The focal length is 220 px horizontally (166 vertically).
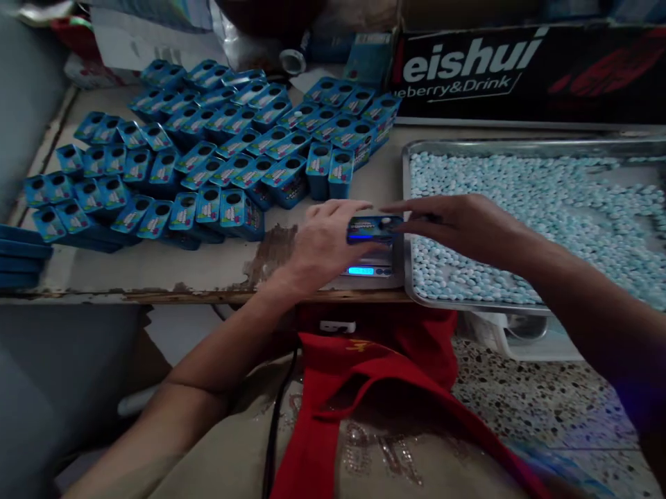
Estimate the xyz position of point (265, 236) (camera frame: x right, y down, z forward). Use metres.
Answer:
(-0.126, -0.033, 0.407)

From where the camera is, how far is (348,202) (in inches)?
10.32

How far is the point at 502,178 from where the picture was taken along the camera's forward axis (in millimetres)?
427

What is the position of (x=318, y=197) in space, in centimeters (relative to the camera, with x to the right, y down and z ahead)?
(-2.8, -12.8, 41.2)

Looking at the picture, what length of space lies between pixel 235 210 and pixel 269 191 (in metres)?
0.087

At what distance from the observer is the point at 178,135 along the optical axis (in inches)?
15.74

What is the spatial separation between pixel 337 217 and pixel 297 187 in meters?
0.176

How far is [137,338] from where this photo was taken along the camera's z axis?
72.6cm

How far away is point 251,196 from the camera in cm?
34.9

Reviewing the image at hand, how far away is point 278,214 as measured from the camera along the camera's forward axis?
421 millimetres

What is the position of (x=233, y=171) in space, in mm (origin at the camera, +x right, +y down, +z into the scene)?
(-156, -162, 343)

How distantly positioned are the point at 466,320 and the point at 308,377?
0.959 m

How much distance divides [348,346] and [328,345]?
0.092 ft

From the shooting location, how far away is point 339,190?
0.353m

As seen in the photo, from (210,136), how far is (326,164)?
0.228 metres

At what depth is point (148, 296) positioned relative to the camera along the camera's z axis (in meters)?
0.372

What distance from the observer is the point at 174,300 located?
14.39 inches
